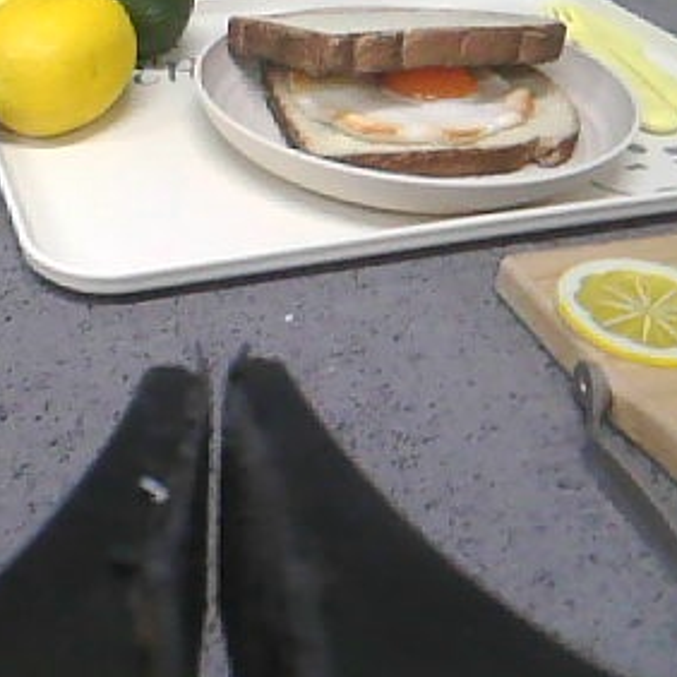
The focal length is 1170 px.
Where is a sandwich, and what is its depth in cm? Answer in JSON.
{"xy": [435, 92], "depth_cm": 51.4}
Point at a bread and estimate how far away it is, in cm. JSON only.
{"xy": [334, 39], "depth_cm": 47.4}
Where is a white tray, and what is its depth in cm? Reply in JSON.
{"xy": [130, 205], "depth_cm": 47.7}
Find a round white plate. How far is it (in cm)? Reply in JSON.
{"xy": [522, 188], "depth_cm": 45.4}
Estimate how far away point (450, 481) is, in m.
0.347
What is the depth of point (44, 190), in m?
0.483
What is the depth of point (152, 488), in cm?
9.2
